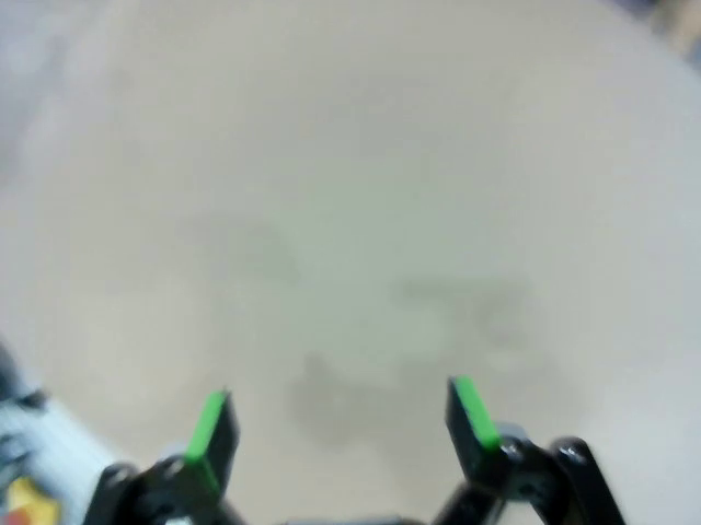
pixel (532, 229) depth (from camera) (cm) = 24.5
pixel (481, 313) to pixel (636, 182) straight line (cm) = 16.3
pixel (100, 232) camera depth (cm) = 27.7
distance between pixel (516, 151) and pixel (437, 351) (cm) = 14.7
